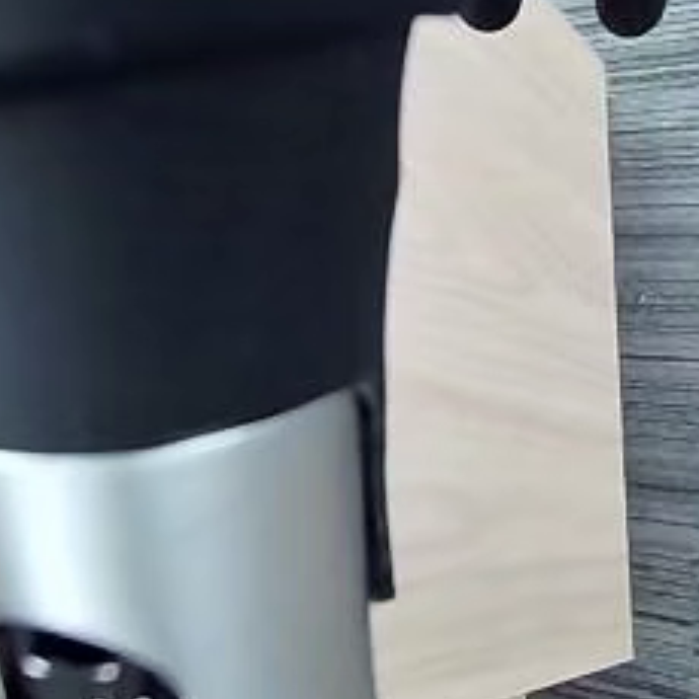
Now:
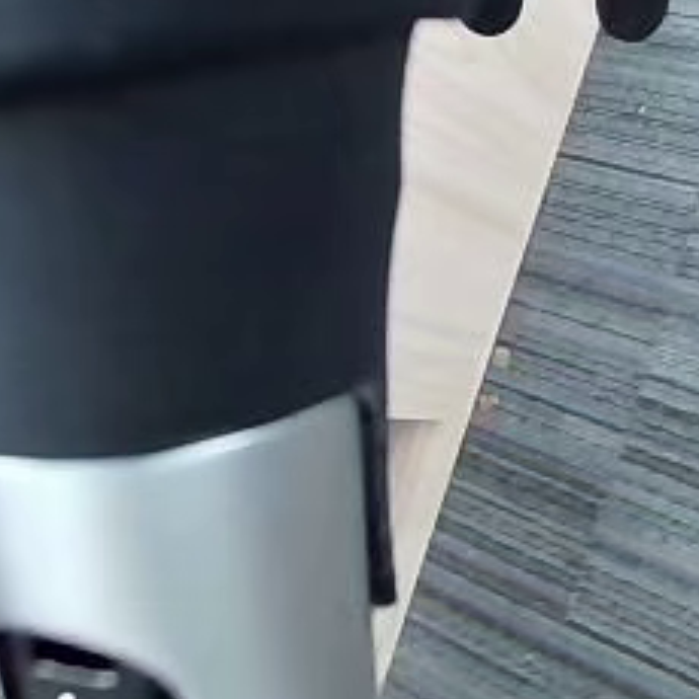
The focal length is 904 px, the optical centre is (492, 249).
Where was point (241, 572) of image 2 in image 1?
on the gripper
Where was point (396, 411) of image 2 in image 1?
[459, 643]
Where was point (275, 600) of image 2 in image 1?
on the gripper
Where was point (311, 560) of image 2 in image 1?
on the gripper
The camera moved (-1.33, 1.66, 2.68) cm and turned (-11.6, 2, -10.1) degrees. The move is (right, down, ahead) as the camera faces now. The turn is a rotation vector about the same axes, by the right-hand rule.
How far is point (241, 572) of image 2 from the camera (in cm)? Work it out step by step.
Match in image 1: it moves with the camera, so can't triangulate
Estimated depth ≈ 6.1 cm
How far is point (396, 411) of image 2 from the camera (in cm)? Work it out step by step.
Match in image 1: (459, 643)
Lens distortion: small
Corrected for the turn = (459, 643) rotated by (11.6, -2, 10.1) degrees = (381, 428)
Disparity in y = 428 - 411 = 17 px
Pixels from centre = 428 - 249 = 179 px
Depth = (focal length × move down - pixels from centre × move ahead) / disparity = (904 × 1.66 - 179 × 2.68) / 17 = (1500.64 - 479.72) / 17 = 1020.92 / 17 = 60.1 cm
